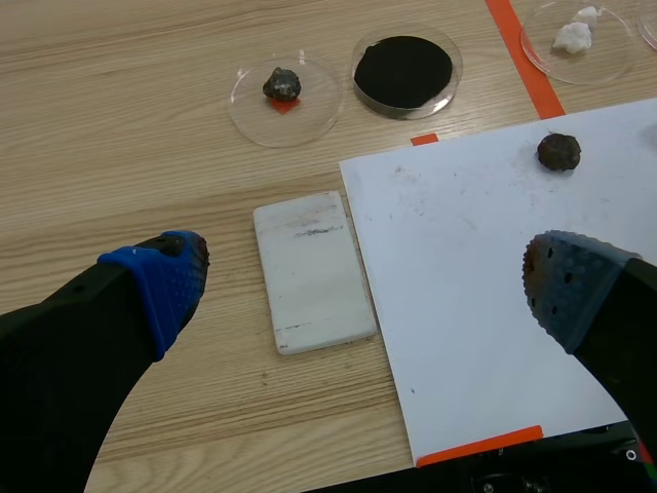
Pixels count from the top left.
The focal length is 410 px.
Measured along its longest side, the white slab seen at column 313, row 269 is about 0.10m.
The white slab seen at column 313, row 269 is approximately 0.06m in width.
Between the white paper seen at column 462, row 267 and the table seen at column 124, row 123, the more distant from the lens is the table.
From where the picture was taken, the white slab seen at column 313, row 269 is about 0.26m away.
